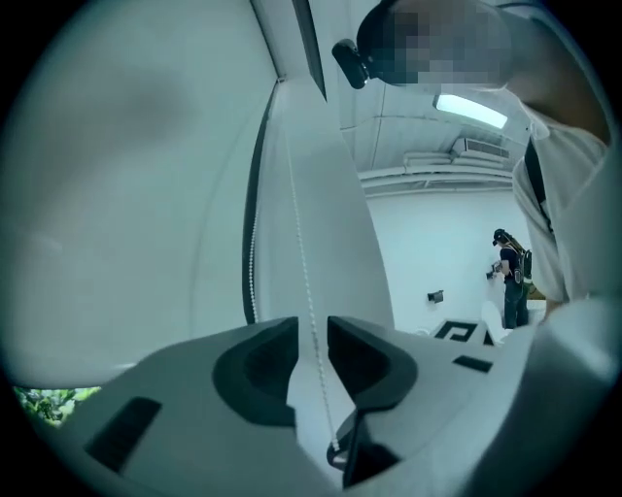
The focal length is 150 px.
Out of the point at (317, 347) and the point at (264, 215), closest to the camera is the point at (317, 347).
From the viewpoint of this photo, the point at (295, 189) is 30.6 cm away.
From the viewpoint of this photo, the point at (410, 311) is 149.0 cm away.
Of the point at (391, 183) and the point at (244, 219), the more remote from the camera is the point at (391, 183).
